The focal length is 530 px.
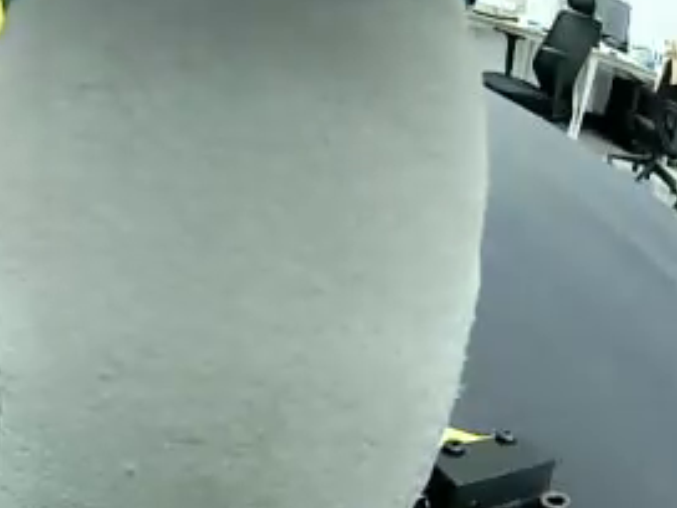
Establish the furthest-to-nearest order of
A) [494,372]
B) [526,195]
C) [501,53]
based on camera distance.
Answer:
[501,53]
[526,195]
[494,372]

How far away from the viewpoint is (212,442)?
0.154 ft

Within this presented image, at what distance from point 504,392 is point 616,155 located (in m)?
4.272

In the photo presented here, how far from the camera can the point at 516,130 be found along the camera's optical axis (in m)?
0.488

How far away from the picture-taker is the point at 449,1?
2.06 inches

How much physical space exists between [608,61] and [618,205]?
4019 mm

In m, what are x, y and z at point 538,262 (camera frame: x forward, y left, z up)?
(0.263, -0.107, -0.006)

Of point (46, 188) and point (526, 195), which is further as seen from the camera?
point (526, 195)

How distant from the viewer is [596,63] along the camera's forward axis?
139.41 inches

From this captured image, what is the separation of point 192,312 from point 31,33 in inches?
1.19

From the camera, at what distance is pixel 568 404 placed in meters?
0.176

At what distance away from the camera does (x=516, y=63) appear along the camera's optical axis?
11.522ft

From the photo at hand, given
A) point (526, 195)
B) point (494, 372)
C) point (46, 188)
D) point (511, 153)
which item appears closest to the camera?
point (46, 188)

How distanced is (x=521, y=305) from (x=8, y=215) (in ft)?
0.713

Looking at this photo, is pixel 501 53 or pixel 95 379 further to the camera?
pixel 501 53

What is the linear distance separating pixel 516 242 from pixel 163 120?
0.260m

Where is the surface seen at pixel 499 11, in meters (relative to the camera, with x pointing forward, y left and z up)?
(3.488, -1.299, 1.695)

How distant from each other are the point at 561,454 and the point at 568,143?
16.52 inches

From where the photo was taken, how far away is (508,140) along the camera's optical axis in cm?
44.8

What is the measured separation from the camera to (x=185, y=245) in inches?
1.72

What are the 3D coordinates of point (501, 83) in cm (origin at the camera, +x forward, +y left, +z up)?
(282.8, -98.8, 92.4)

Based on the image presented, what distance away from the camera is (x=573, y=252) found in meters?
0.283
